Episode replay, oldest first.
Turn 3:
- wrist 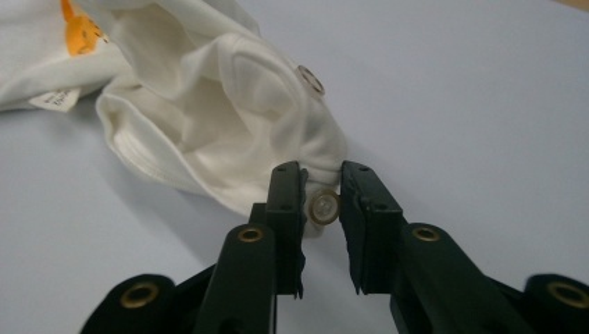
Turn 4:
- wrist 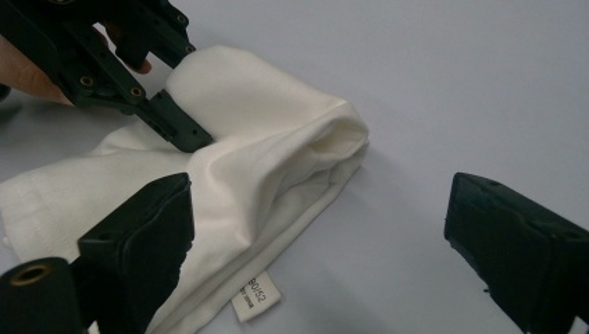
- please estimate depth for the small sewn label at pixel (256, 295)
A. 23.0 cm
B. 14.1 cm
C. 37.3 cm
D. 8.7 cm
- B
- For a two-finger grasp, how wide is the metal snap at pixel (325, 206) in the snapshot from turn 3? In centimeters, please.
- 1.0 cm
